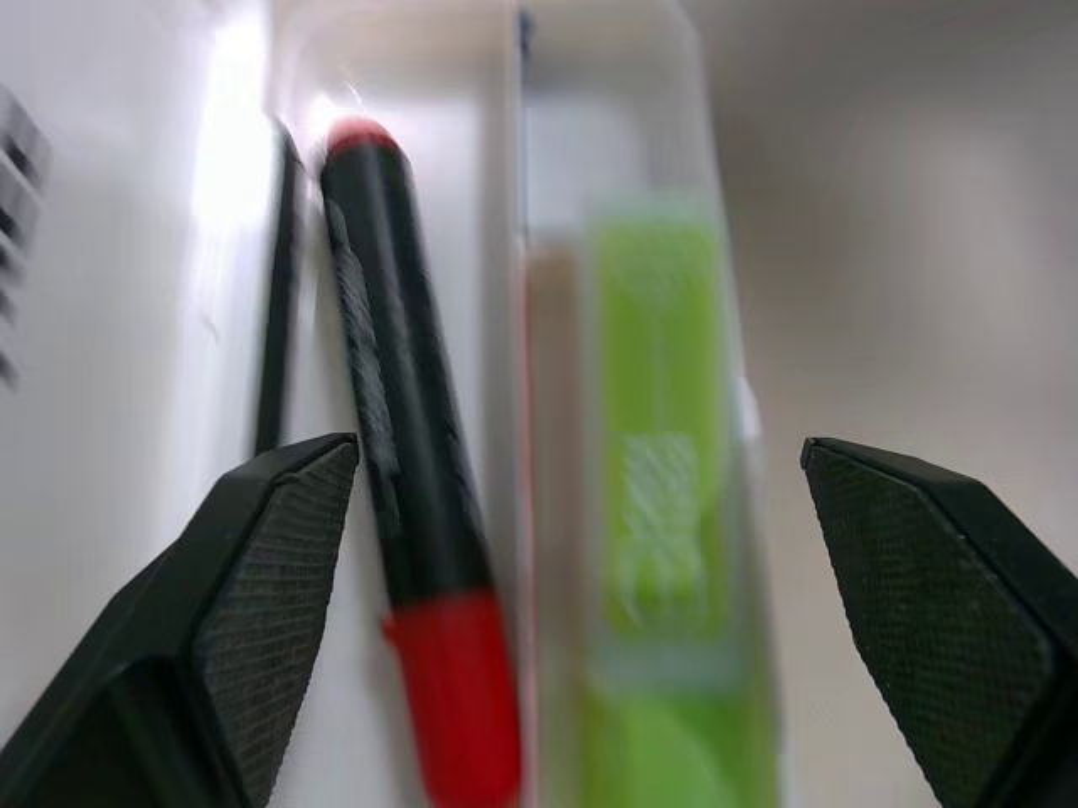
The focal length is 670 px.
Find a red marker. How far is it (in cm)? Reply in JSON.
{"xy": [443, 627], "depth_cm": 10.4}
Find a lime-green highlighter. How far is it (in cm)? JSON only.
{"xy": [676, 689], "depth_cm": 9.2}
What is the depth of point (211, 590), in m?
0.059
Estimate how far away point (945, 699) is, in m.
0.068
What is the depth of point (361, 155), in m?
0.130
